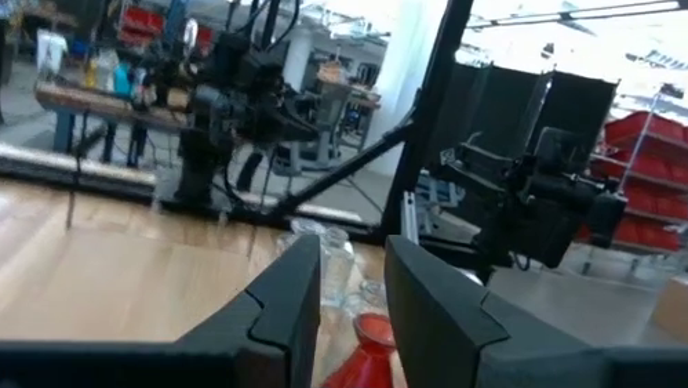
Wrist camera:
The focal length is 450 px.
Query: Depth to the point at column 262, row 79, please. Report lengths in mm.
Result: 611 mm
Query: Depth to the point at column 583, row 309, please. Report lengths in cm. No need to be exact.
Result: 326 cm
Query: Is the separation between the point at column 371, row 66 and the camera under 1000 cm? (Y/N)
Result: Y
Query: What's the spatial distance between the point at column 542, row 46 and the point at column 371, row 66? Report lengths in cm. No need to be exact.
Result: 158 cm
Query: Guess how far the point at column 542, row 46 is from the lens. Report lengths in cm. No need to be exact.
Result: 416 cm
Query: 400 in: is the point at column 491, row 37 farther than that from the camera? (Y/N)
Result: N
